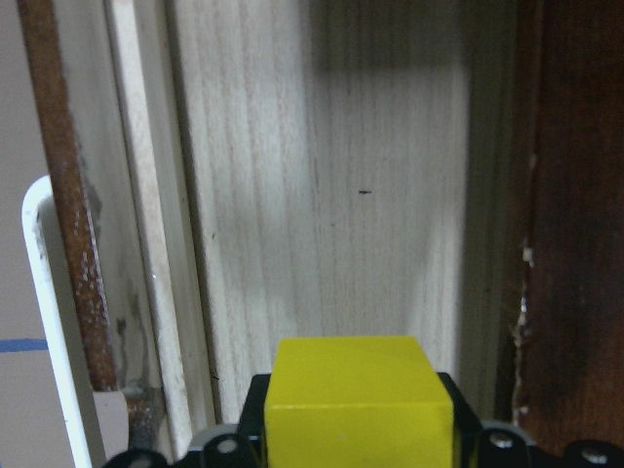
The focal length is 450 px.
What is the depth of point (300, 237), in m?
0.203
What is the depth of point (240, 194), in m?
0.196
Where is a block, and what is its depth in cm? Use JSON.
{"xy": [356, 402], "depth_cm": 12.0}
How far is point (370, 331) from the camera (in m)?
0.216
